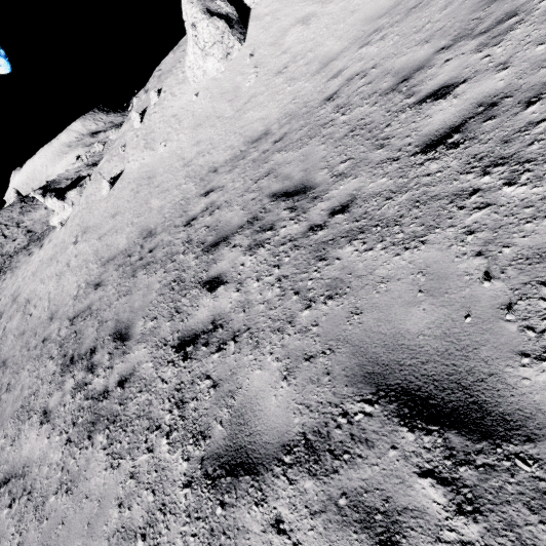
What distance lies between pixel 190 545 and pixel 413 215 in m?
3.47

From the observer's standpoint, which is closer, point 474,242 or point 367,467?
point 367,467

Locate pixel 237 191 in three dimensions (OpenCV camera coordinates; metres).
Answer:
(-0.75, -1.75, 7.21)

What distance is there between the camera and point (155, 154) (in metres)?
14.0

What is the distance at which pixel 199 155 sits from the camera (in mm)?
10997

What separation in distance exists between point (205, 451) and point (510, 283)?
114 inches

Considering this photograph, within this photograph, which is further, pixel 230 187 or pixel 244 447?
pixel 230 187

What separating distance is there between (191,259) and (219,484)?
4465 millimetres

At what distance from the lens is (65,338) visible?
8.33 m

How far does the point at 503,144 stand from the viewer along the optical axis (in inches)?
117

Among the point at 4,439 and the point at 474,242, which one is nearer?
the point at 474,242

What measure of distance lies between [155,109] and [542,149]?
1669 centimetres

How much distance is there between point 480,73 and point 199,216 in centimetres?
589

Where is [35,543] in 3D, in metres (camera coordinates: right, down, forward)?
(-2.77, 3.17, 3.92)

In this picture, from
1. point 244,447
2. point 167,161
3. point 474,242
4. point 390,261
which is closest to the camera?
point 474,242

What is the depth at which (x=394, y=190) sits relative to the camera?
373 cm

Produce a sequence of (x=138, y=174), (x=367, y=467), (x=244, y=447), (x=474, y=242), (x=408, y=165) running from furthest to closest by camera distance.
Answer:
(x=138, y=174), (x=408, y=165), (x=244, y=447), (x=474, y=242), (x=367, y=467)

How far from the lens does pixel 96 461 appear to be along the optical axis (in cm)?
421

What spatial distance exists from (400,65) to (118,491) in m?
7.32

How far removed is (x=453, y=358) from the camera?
2.05 metres

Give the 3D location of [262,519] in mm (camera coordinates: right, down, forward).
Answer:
(-72, 1732, 2257)

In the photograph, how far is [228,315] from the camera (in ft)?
14.5

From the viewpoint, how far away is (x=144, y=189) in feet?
40.9
